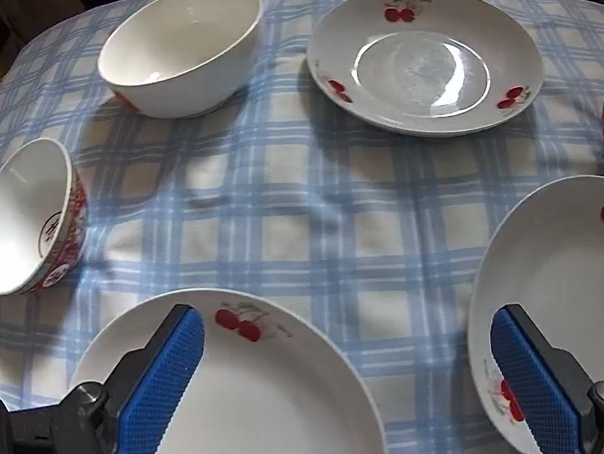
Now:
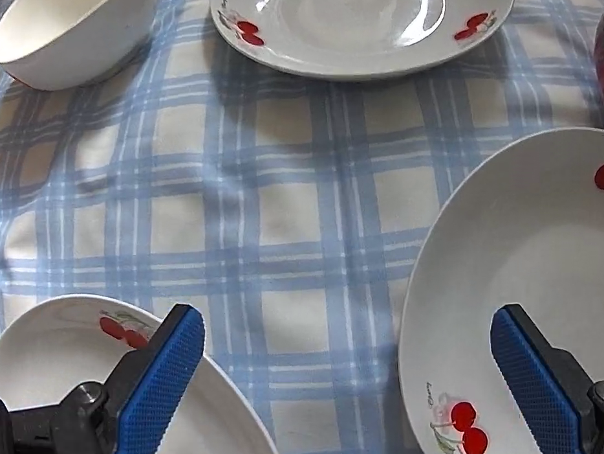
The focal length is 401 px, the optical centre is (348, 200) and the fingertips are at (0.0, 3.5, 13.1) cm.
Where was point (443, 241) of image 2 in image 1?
[495, 259]
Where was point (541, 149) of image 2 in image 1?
[561, 192]
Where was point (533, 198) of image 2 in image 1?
[556, 228]
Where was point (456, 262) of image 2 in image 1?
[505, 274]
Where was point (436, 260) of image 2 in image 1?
[491, 273]
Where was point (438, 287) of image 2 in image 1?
[493, 292]
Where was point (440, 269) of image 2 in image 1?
[494, 279]
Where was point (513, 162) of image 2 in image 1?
[542, 201]
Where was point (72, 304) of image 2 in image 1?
[198, 296]
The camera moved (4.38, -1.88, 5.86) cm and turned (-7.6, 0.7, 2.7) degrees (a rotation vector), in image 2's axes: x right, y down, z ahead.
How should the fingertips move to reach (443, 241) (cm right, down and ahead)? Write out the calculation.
In image 1: (495, 259)
Lens distortion: too large to triangulate
Estimated depth ≈ 16.1 cm
Right of the camera = (x − centre x) × depth ÷ focal length = (443 − 348) × 16.1 ÷ 401 = 3.8 cm
Down from the camera = (y − centre y) × depth ÷ focal length = (241 − 200) × 16.1 ÷ 401 = 1.6 cm
Offset = (right, down, depth) − fingertips = (3.8, 1.6, 16.1) − (0.0, 3.5, 13.1) = (3.8, -1.9, 3.0) cm
Between the fingers? no
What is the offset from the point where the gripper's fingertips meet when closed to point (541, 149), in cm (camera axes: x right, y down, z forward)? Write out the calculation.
In image 1: (561, 192)
Lens distortion: too large to triangulate
Estimated depth ≈ 16.8 cm
Right of the camera ≈ 8.9 cm
Down from the camera ≈ -2.3 cm
Offset = (right, down, depth) − fingertips = (8.9, -2.3, 16.8) − (0.0, 3.5, 13.1) = (8.9, -5.8, 3.7) cm
Between the fingers? no
